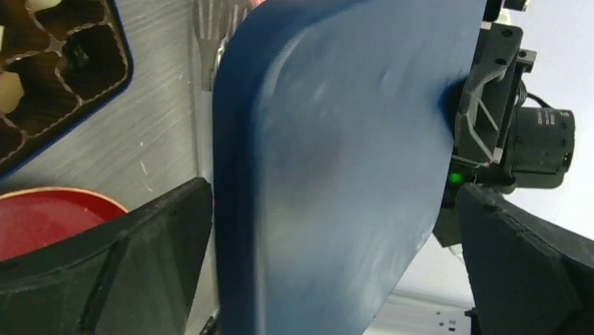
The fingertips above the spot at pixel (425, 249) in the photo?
yes
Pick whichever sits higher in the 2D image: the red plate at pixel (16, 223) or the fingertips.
the fingertips
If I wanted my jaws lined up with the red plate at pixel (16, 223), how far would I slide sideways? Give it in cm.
left 22.2 cm
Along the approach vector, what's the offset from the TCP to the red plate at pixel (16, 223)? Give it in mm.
60 mm
